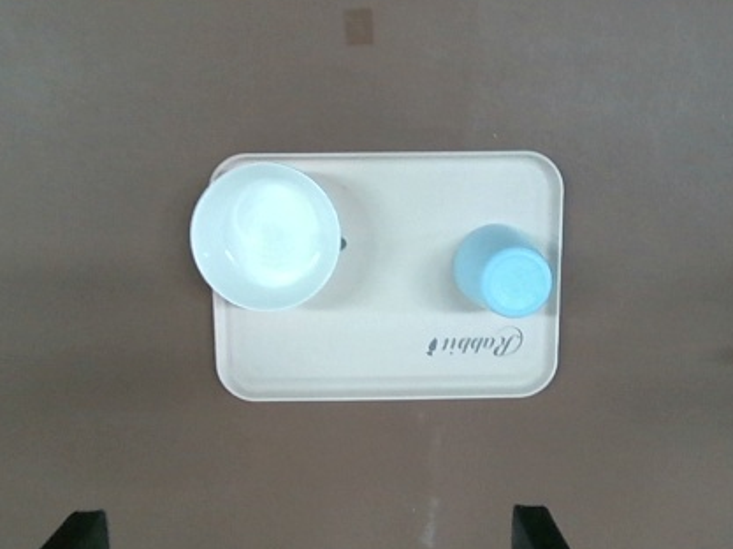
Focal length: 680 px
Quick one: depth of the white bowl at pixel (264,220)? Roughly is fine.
581 millimetres
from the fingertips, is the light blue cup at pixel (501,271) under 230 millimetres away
no
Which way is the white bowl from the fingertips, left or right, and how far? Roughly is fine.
69 millimetres to the left
